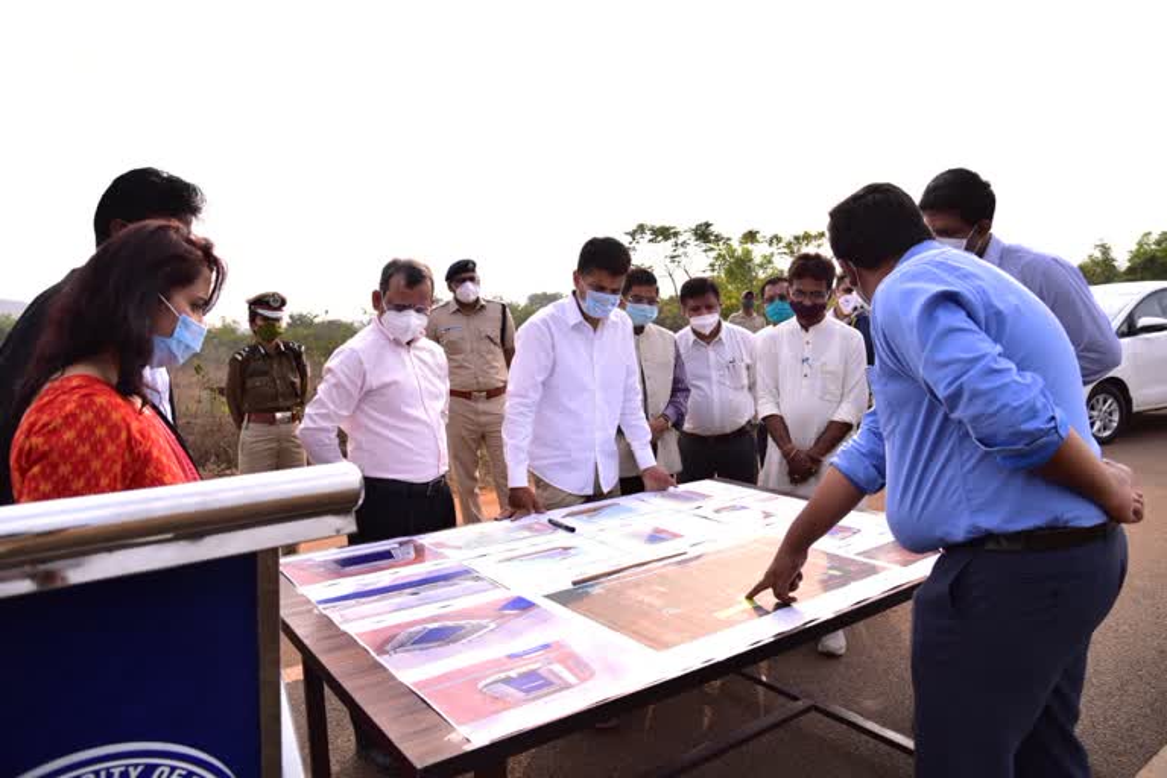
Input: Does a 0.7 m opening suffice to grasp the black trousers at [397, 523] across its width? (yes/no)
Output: yes
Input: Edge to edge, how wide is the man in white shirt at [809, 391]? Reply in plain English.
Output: Maybe 0.45 m.
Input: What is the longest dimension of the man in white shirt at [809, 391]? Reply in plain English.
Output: around 1.67 m
